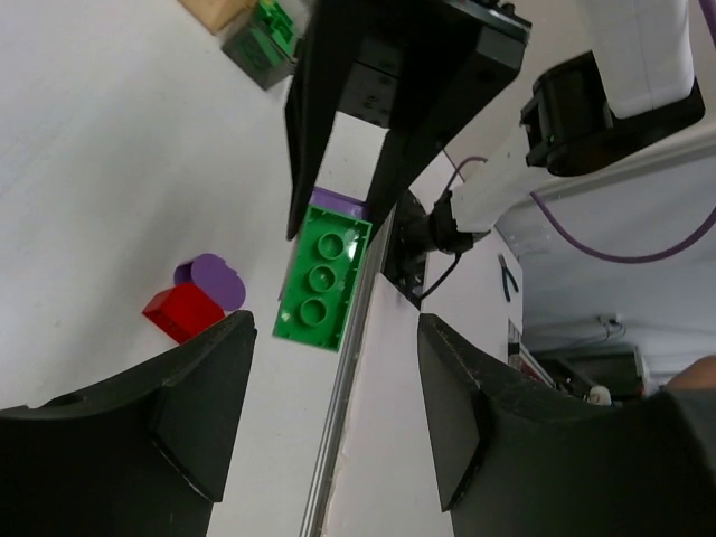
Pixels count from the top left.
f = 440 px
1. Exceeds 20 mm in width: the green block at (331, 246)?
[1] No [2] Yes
[2]
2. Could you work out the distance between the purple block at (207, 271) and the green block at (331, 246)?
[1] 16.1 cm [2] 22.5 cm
[2]
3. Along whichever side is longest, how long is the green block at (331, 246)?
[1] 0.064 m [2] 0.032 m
[1]
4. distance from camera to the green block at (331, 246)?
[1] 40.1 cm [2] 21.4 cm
[2]
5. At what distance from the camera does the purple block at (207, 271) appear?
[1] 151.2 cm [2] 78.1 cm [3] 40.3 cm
[3]
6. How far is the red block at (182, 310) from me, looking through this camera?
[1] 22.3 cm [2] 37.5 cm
[2]
